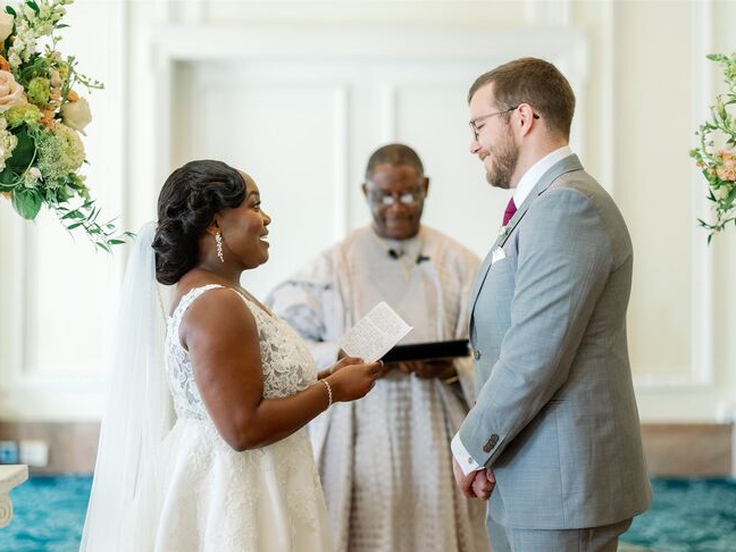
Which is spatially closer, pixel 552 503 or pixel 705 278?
pixel 552 503

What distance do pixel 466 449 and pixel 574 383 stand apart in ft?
1.09

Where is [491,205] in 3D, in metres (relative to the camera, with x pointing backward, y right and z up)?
(-6.01, 0.80, 0.46)

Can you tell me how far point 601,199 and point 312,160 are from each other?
12.5 feet

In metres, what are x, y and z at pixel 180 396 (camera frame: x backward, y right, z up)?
(-2.53, -0.51, -0.33)

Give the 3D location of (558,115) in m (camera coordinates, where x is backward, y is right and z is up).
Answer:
(-2.49, 0.51, 0.43)

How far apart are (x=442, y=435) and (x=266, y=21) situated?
330 cm

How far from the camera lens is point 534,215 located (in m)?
2.35

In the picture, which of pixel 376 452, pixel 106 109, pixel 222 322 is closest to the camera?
pixel 222 322

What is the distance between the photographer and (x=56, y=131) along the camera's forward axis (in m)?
2.57

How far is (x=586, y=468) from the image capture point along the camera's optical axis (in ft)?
7.62

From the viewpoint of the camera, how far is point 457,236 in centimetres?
602

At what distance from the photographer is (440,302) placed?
375 centimetres

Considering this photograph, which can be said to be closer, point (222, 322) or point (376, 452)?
point (222, 322)

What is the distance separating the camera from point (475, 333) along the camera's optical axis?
2605mm

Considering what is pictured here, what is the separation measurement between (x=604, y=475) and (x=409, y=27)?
4115 mm

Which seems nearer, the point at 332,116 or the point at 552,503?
the point at 552,503

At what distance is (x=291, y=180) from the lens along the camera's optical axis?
6005 mm

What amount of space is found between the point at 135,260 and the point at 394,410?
142 centimetres

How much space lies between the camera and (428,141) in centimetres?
602

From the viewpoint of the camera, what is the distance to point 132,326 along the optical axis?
2619mm

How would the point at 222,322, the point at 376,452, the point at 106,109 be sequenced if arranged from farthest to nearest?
the point at 106,109 > the point at 376,452 > the point at 222,322

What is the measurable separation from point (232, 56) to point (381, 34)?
0.95 metres
